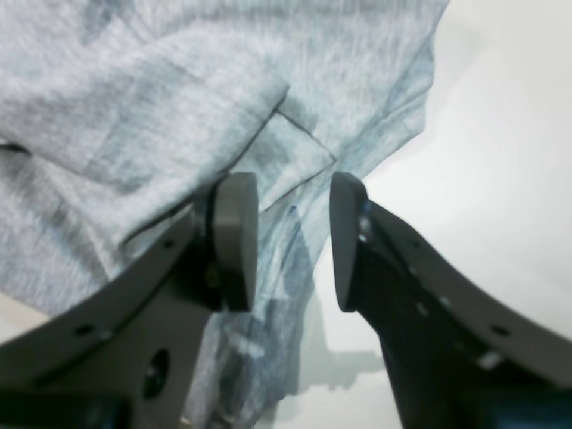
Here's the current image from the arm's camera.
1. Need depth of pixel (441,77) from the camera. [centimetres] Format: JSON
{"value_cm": 16.8}
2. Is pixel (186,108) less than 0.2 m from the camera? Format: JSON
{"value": true}
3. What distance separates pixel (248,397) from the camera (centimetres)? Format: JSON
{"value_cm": 17.0}
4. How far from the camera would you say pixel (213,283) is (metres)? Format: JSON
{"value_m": 0.091}
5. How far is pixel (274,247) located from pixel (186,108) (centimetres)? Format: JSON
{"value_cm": 7.5}
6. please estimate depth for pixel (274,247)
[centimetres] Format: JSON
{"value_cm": 16.4}
